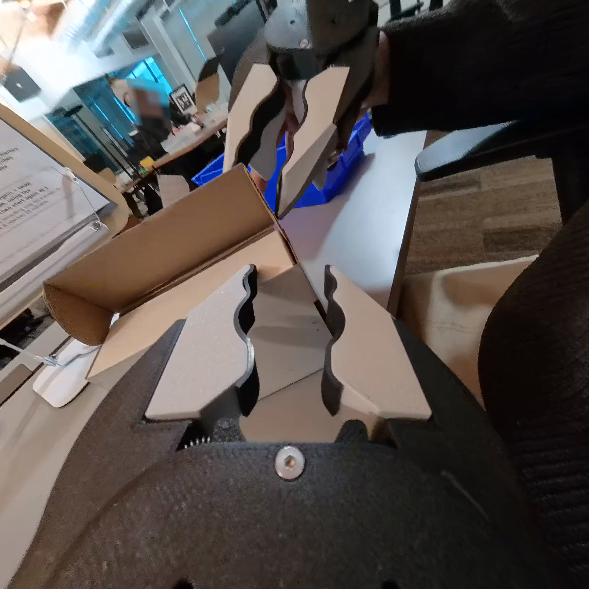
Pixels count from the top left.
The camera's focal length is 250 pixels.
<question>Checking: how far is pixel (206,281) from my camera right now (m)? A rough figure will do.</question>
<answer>0.17</answer>
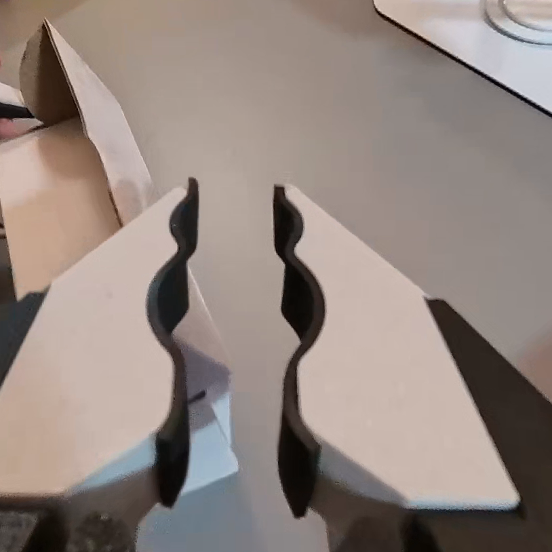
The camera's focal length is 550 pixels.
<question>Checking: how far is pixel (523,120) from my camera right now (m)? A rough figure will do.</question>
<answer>0.37</answer>
